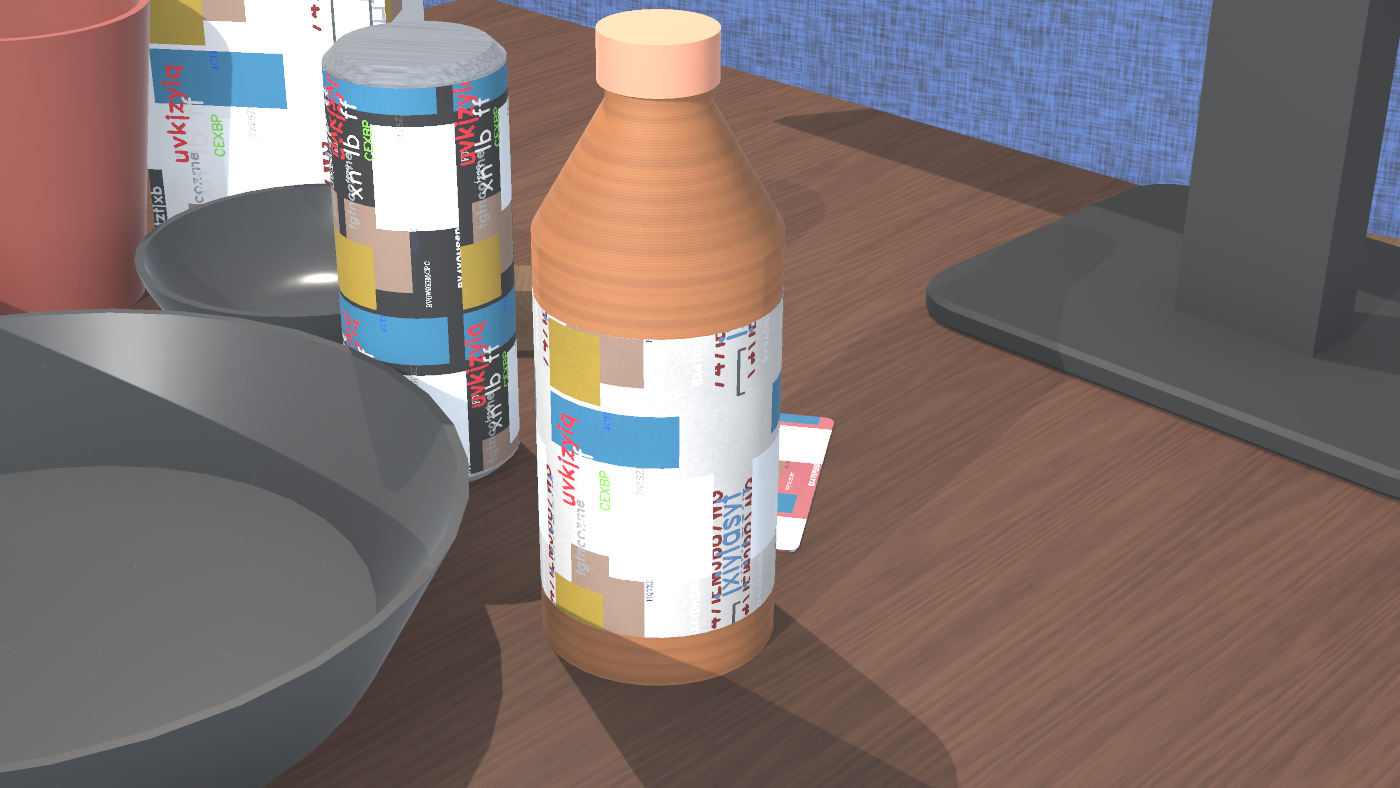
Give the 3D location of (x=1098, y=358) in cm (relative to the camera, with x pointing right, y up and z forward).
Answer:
(13.5, 1.2, 68.8)

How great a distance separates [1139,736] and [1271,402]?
18.4cm

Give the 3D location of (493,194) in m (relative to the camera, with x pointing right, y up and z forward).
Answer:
(-0.060, 0.058, 0.590)

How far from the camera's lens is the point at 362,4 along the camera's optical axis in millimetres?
742

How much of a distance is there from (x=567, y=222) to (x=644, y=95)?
1.43 inches

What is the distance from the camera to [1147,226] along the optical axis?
79.6cm

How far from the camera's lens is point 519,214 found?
32.59 inches

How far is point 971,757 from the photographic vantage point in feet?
1.656

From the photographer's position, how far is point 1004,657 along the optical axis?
0.544 meters

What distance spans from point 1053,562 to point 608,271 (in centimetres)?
18.2

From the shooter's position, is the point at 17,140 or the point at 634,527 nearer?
the point at 634,527

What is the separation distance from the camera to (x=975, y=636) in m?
0.553

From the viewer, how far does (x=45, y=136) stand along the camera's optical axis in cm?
68.5

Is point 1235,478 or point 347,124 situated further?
point 1235,478

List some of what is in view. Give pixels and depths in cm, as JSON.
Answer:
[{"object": "bottle", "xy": [658, 371], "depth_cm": 49.0}]

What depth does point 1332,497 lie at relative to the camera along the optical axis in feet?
2.048

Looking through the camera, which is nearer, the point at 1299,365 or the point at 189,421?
the point at 189,421

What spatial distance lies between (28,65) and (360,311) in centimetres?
16.3
